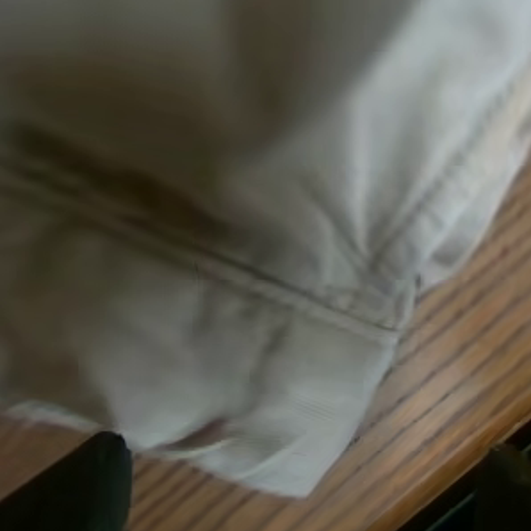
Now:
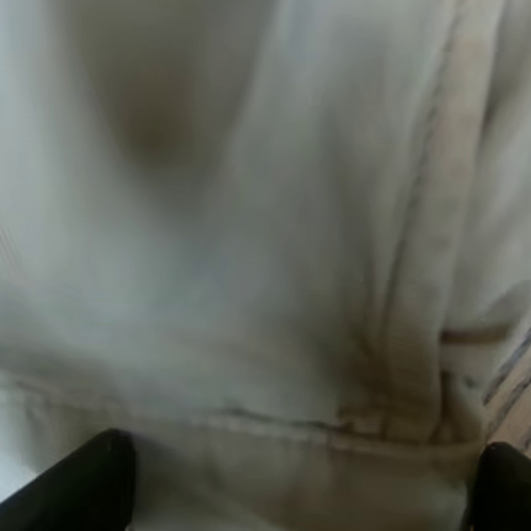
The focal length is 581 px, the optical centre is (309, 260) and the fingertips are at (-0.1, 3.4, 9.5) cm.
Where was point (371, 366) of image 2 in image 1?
[367, 259]
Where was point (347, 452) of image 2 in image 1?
[318, 319]
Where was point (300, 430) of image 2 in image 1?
[291, 294]
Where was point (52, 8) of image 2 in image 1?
out of view
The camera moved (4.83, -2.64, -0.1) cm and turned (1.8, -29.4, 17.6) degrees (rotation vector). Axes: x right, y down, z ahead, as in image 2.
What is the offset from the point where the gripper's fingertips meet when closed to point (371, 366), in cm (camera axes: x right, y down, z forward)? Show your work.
In image 1: (367, 259)
Lens distortion: small
Corrected for the turn = (367, 259) rotated by (-1.8, 29.4, -17.6) degrees = (711, 205)
Shift in x = 711 - 371 = 340 px
Pixels from centre = 711 - 309 = 402 px
Depth = (focal length * move right - pixels from centre * move ahead) / shift = (581 * 4.83 - 402 * (-0.1)) / 340 = (2806.23 - (-40.2)) / 340 = 2846.43 / 340 = 8.4 cm
Right of the camera = (x - centre x) * depth / focal length = (371 - 309) * 8.4 / 581 = 0.9 cm
Down from the camera = (y - centre y) * depth / focal length = (366 - 260) * 8.4 / 581 = 1.5 cm
Offset = (right, down, depth) - fingertips = (0.9, 1.5, 8.4) - (-0.1, 3.4, 9.5) = (1.0, -1.9, -1.1) cm
Between the fingers? no
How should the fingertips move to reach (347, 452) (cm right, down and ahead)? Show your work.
In image 1: (318, 319)
Lens distortion: small
Corrected for the turn = (318, 319) rotated by (-1.8, 29.4, -17.6) degrees = (669, 291)
Shift in x = 669 - 347 = 322 px
Pixels from centre = 669 - 309 = 360 px
Depth = (focal length * move right - pixels from centre * move ahead) / shift = (581 * 4.83 - 360 * (-0.1)) / 322 = (2806.23 - (-36)) / 322 = 2842.23 / 322 = 8.8 cm
Right of the camera = (x - centre x) * depth / focal length = (347 - 309) * 8.8 / 581 = 0.6 cm
Down from the camera = (y - centre y) * depth / focal length = (452 - 260) * 8.8 / 581 = 2.9 cm
Offset = (right, down, depth) - fingertips = (0.6, 2.9, 8.8) - (-0.1, 3.4, 9.5) = (0.7, -0.5, -0.7) cm
Between the fingers? yes
